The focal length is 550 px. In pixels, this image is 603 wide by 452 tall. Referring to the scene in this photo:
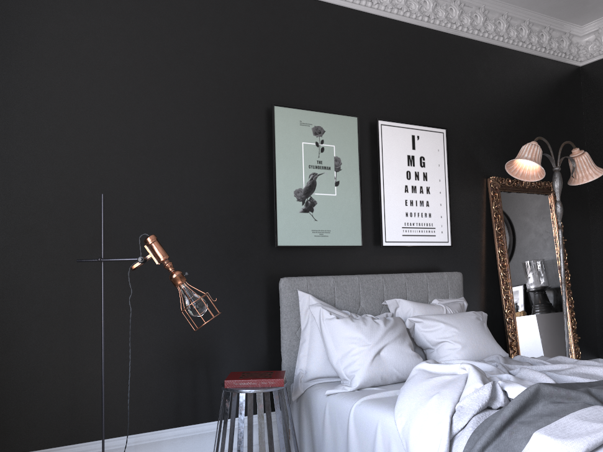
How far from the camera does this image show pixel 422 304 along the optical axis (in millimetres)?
4333

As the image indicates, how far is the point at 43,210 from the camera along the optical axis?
335 centimetres

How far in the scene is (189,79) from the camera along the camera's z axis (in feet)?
12.7

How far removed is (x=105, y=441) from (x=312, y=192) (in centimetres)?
223

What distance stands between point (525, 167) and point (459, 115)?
852 mm

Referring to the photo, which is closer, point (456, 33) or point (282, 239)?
point (282, 239)

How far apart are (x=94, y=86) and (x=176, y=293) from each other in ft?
4.74

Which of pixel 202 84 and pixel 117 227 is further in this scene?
pixel 202 84

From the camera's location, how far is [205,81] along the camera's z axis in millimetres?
3940

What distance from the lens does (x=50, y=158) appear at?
11.1 feet

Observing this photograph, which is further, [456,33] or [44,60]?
[456,33]

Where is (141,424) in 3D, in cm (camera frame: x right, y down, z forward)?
(-103, 128, 352)

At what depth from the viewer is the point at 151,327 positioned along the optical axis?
3.60 meters

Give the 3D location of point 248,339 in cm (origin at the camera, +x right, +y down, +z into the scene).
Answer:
(-38, 81, 393)

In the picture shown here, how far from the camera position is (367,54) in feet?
15.4

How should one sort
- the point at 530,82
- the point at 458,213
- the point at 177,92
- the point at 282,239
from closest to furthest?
the point at 177,92
the point at 282,239
the point at 458,213
the point at 530,82

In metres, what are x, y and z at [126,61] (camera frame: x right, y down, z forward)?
(-1.16, -1.09, 3.68)

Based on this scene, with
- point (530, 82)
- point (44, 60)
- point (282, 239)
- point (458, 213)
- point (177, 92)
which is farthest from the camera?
point (530, 82)

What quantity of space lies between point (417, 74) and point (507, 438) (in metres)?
3.50

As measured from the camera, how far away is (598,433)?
206 centimetres

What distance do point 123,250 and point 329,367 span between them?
1575 mm

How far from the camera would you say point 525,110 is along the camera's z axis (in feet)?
18.4

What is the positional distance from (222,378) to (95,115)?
1951 mm
